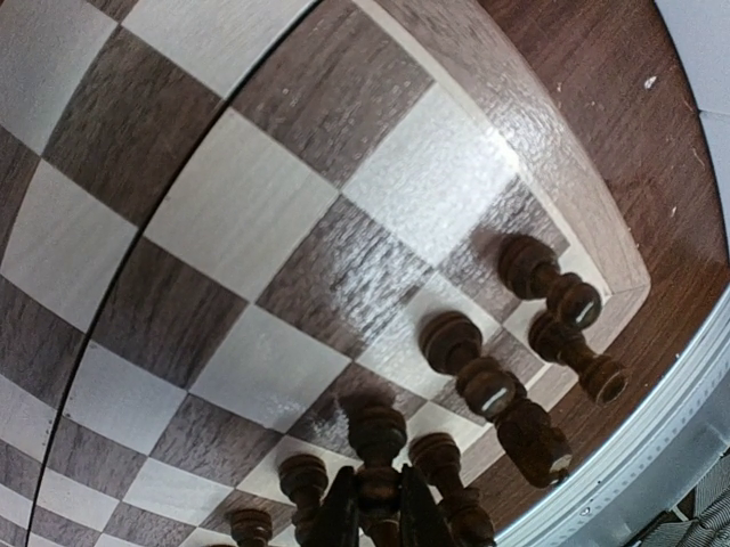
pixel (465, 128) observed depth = 7.7 cm
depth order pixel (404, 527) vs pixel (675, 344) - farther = Pixel (675, 344)
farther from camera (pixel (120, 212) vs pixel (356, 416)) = Pixel (356, 416)
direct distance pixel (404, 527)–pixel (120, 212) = 8.8 cm
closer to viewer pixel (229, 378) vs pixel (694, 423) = Pixel (229, 378)
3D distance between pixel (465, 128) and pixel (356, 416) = 7.6 cm
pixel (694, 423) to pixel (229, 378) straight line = 41.5 cm
